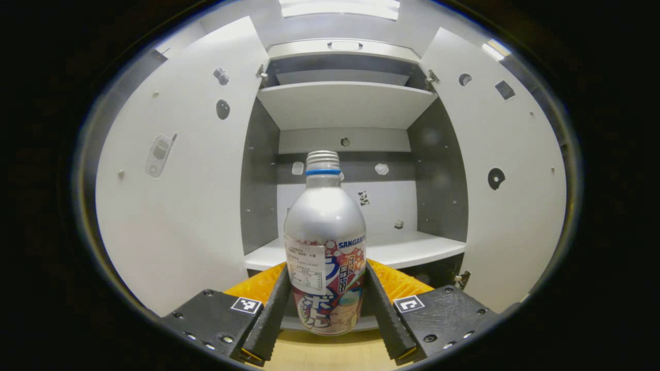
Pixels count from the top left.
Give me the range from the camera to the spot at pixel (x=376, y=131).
About 54.8 cm
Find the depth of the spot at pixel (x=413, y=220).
About 51.6 cm
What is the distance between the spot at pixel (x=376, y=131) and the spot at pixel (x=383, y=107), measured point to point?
About 13.5 cm
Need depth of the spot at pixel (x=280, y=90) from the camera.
About 32.9 cm
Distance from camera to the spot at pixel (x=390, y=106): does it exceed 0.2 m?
Yes
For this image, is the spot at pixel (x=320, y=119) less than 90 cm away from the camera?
Yes
